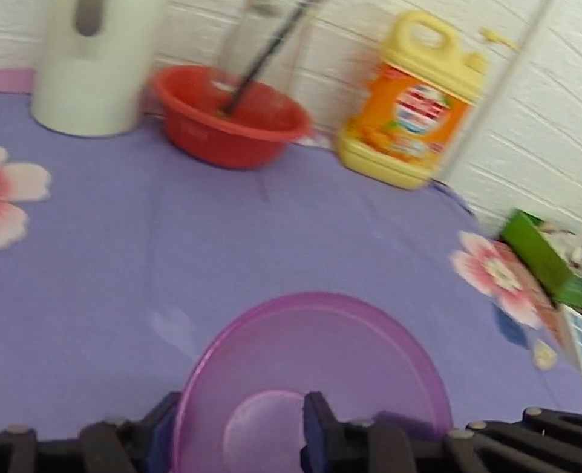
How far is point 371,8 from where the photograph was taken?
56.0 centimetres

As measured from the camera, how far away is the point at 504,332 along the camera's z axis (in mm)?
438

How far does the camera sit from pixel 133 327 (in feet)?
0.900

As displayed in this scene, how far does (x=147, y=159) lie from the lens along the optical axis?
1.434 feet

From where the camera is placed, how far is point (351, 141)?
0.586 m

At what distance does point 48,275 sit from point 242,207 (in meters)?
0.203

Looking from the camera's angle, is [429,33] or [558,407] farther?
[429,33]

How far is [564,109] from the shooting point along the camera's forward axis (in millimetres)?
722

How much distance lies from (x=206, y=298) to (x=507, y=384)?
0.287 meters

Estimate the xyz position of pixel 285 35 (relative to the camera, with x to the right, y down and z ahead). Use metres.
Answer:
(-0.004, -0.208, 0.434)

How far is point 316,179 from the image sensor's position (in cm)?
53.9

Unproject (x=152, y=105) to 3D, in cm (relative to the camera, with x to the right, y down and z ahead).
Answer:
(-16.3, -16.0, 50.8)

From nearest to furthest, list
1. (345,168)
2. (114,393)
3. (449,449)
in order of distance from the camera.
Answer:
(449,449) < (114,393) < (345,168)

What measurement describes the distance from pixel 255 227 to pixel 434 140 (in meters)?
0.303

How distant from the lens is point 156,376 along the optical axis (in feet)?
0.831

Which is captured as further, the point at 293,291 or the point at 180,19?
the point at 180,19

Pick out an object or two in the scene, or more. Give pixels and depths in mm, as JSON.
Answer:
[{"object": "translucent purple bowl", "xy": [315, 375], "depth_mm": 166}, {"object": "purple flowered tablecloth", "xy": [115, 266], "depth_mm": 309}]

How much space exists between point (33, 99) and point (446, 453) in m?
0.503
